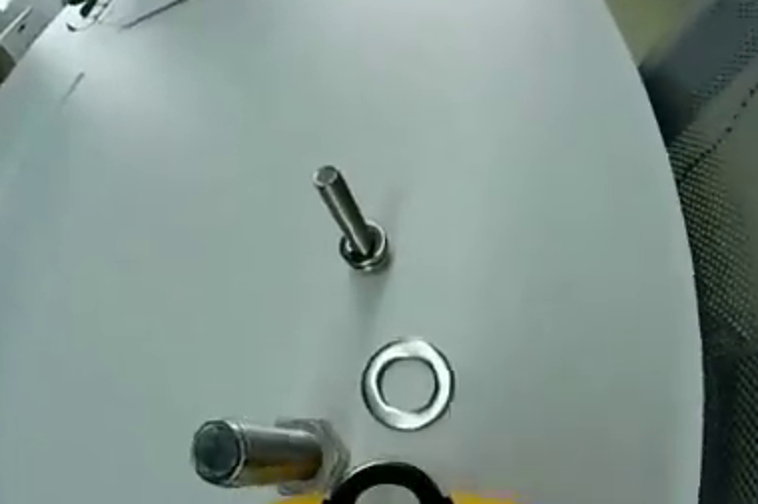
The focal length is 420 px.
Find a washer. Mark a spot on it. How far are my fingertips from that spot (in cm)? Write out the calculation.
Where the fingertips would meet: pixel (371, 475), depth ≈ 12.4 cm
Washer: pixel (413, 347), depth ≈ 16.8 cm
Ahead = object depth - fingertip depth = 16.8 - 12.4 = 4.4 cm
Right of the fingertips ≈ 1.6 cm
Down from the fingertips ≈ -3.7 cm
Total distance = sqrt(ahead^2 + right^2 + down^2) = sqrt(4.4^2 + 1.6^2 + (-3.7)^2) = 6.0 cm
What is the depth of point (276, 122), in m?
0.233
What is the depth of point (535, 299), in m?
0.165
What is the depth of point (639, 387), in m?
0.144
